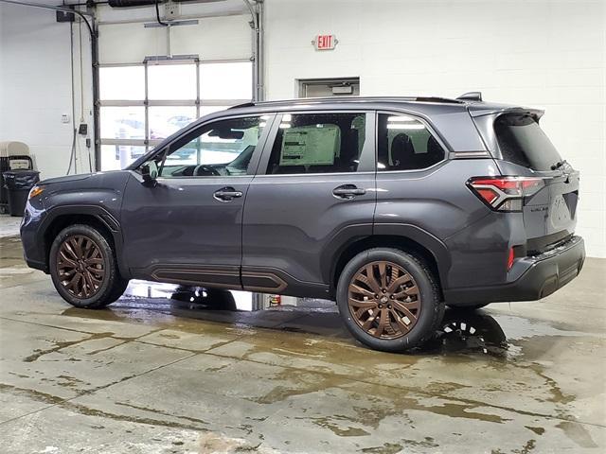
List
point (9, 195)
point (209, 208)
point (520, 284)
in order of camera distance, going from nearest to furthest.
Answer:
point (520, 284) → point (209, 208) → point (9, 195)

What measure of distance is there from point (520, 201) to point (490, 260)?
0.41 m

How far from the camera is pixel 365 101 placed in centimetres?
490

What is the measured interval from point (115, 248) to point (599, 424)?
3849mm

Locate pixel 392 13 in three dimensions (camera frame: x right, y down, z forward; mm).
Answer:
(1305, -3114, 9836)

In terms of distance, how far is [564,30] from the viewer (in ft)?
29.0

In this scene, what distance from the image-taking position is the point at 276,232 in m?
4.91

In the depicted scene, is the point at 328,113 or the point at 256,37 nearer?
the point at 328,113

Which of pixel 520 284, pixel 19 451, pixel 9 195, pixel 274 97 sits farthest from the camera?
pixel 9 195

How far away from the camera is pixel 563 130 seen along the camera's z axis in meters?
8.98

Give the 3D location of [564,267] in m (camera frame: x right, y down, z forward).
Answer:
(1.79, 0.27, 4.60)

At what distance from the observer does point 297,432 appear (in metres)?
3.35

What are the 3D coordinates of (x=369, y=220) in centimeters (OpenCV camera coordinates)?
(45, -4, 457)

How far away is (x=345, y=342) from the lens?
4949 mm

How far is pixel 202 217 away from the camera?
5.18 metres

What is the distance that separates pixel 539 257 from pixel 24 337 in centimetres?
373

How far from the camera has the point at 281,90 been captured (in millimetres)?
10758

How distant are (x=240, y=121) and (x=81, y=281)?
2006mm

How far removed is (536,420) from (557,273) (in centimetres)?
128

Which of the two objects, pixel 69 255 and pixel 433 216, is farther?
pixel 69 255

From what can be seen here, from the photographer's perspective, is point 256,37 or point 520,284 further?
point 256,37

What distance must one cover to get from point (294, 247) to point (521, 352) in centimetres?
177

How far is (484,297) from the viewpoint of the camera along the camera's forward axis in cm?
438
